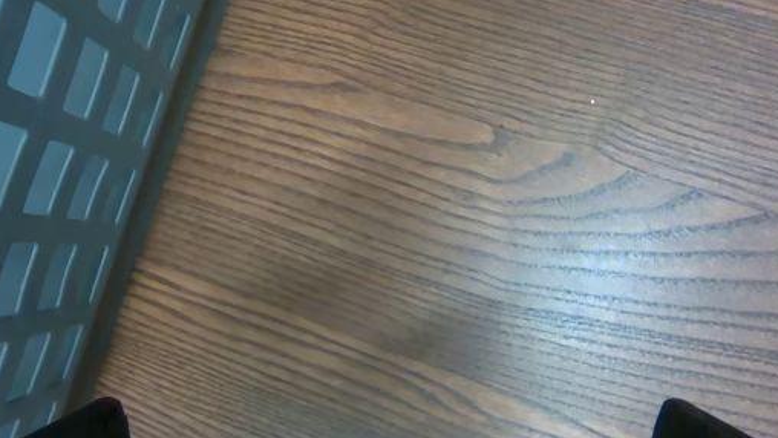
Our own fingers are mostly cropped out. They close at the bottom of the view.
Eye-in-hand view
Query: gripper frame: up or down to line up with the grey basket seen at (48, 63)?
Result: up
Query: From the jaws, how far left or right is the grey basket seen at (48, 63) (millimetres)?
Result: left 101 millimetres
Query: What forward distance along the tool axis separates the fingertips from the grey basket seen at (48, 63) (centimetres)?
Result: 8.9 centimetres
